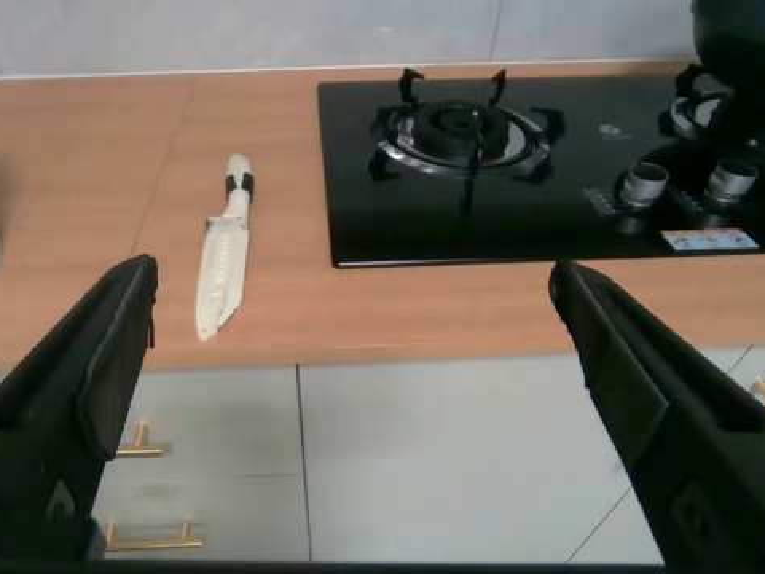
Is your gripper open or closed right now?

It is open

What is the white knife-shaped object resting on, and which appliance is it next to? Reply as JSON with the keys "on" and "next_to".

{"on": "wooden countertop", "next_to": "black gas stove"}

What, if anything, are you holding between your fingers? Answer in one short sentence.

I am not holding anything.

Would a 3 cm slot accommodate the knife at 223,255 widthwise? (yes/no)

no

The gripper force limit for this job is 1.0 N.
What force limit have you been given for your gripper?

1.0 N

